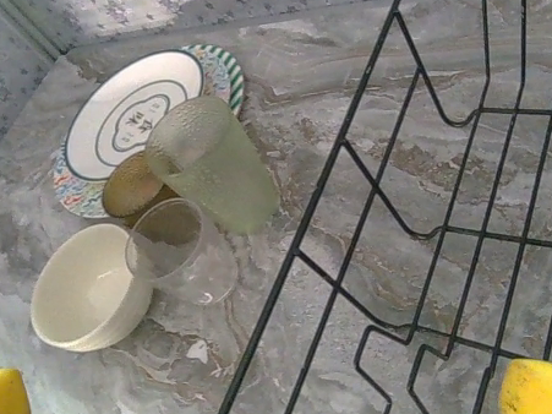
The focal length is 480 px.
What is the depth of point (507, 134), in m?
0.363
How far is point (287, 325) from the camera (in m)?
0.378
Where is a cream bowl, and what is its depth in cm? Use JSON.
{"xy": [89, 301], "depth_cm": 46.0}
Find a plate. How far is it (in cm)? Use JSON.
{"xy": [111, 127], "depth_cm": 60.0}
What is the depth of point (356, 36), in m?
0.524
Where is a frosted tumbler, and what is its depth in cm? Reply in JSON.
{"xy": [201, 152], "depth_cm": 35.7}
